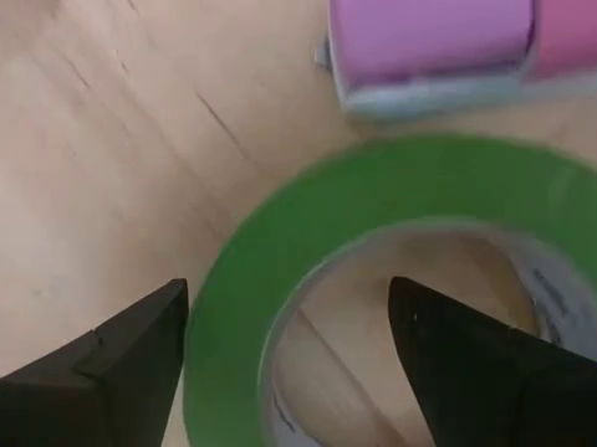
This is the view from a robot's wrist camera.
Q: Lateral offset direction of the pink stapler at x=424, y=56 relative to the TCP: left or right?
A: Right.
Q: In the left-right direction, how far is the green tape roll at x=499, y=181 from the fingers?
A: 4cm to the right.
